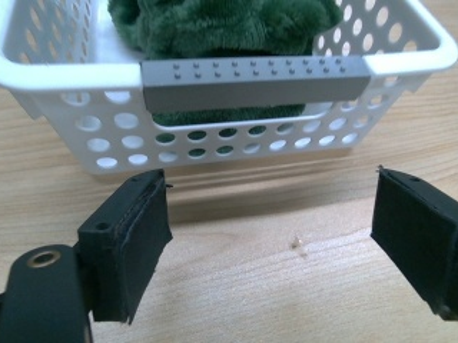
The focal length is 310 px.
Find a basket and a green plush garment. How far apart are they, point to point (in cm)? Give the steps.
Basket: pixel (55, 56), depth ≈ 14.2 cm
Green plush garment: pixel (175, 29), depth ≈ 12.1 cm
Offset in the image plane ≈ 6.0 cm
Depth offset = 14.2 - 12.1 = 2.1 cm
Straight-line distance = √(offset in the image plane² + depth offset²) = √(6.0² + 2.1²) = 6.4 cm
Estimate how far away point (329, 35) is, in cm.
20.5
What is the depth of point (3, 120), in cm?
17.2
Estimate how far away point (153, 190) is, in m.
0.088
